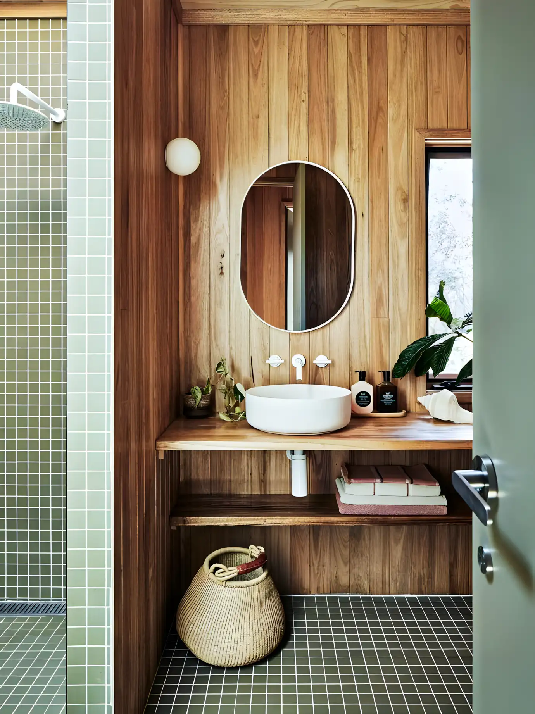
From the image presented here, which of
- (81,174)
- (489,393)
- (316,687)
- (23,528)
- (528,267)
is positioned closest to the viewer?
(528,267)

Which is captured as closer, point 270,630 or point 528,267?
point 528,267

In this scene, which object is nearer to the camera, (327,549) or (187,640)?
(187,640)

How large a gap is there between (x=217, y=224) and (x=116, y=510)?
4.51 ft

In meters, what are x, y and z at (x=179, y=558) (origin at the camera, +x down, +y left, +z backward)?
(0.90, 0.39, -2.33)

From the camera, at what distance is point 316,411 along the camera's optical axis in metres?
1.85

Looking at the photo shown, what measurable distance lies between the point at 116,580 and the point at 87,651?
7.1 inches

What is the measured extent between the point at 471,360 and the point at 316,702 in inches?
58.6

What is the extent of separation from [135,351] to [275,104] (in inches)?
54.1

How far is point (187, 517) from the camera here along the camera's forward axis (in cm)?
207

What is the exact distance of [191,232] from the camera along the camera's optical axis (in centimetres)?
232

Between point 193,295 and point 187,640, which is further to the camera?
point 193,295

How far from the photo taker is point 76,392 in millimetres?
1371

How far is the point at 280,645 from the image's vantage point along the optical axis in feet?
6.44

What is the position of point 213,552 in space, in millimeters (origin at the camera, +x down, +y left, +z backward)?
(823, 228, -2197)

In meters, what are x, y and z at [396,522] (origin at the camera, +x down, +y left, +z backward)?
(0.65, -0.51, -2.05)

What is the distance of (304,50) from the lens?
7.51ft

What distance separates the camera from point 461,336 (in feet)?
7.10

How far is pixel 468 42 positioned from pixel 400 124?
0.47 metres

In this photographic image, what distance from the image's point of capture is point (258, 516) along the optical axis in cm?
208

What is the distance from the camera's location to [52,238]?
2.04 m

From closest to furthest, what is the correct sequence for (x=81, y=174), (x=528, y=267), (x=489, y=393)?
(x=528, y=267) → (x=489, y=393) → (x=81, y=174)

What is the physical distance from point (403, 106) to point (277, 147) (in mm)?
587
